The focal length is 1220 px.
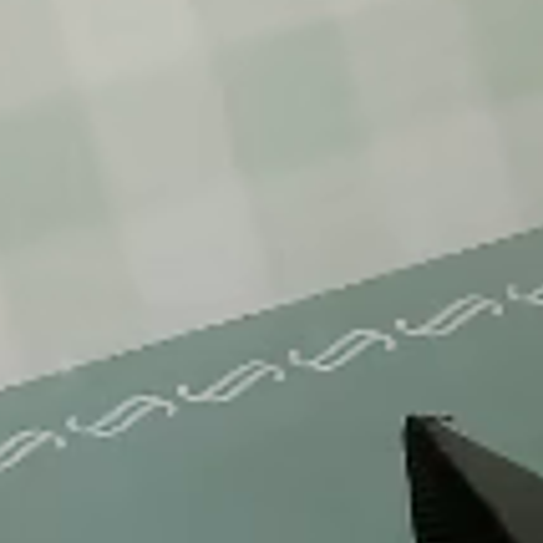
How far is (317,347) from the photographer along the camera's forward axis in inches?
14.66

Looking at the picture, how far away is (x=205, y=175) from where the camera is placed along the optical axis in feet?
1.189

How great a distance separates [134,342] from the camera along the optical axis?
36.5 centimetres

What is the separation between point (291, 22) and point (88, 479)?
150 millimetres

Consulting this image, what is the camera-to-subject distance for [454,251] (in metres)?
0.376

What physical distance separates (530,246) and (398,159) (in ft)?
0.161

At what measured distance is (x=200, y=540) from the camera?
37.1 cm

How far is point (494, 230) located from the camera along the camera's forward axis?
1.237 feet

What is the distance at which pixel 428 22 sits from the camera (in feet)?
1.208

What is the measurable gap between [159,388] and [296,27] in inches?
4.54

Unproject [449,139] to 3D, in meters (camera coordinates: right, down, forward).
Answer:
(0.053, -0.040, 0.372)

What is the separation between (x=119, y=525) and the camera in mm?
367

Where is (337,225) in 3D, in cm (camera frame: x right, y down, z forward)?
(2.0, -1.4, 37.0)

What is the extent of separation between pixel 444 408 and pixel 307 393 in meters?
0.043

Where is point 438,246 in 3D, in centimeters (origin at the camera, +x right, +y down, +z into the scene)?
(5.1, -0.8, 37.5)

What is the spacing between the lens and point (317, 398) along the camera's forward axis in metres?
0.373

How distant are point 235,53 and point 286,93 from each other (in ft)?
0.063

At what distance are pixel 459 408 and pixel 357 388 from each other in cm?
3.3
